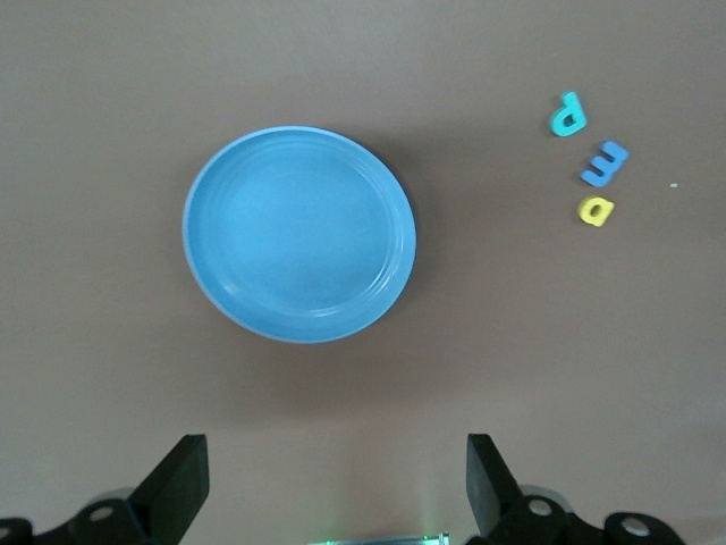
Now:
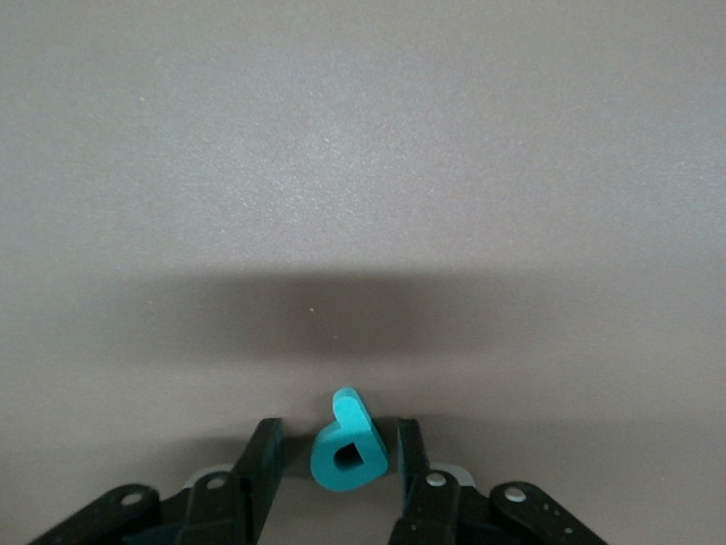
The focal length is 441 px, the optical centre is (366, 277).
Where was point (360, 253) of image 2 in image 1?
[577, 20]
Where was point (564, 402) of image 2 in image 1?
[665, 87]
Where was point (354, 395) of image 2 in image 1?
[571, 90]
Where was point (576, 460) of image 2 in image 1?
[667, 116]
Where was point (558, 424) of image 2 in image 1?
[660, 98]
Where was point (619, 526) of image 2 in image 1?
[683, 146]
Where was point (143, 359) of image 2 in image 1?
[480, 83]
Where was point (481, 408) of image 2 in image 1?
[625, 93]
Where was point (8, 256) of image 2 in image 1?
[424, 39]
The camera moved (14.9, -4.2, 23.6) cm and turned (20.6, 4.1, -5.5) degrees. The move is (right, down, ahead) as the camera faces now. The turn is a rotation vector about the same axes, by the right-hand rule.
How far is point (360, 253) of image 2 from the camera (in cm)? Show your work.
In image 1: (577, 20)
Lens distortion: small
Without the rotation = (577, 20) rotated by (-20.6, -4.1, 5.5) degrees = (531, 222)
Shift in x = 531 - 360 = 171 px
Pixels from centre = 531 - 366 = 165 px
Depth = (focal length × move right - pixels from centre × move ahead) / shift = (441 × 14.9 - 165 × 23.6) / 171 = (6570.9 - 3894) / 171 = 2676.9 / 171 = 15.7 cm
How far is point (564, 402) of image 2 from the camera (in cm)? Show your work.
In image 1: (665, 87)
Lens distortion: small
Without the rotation = (665, 87) rotated by (-20.6, -4.1, 5.5) degrees = (610, 284)
Shift in y = 284 - 402 = -118 px
Pixels from centre = 284 - 277 = 7 px
Depth = (focal length × move down - pixels from centre × move ahead) / shift = (441 × (-4.2) - 7 × 23.6) / (-118) = (-1852.2 - 165.2) / (-118) = -2017.4 / (-118) = 17.1 cm
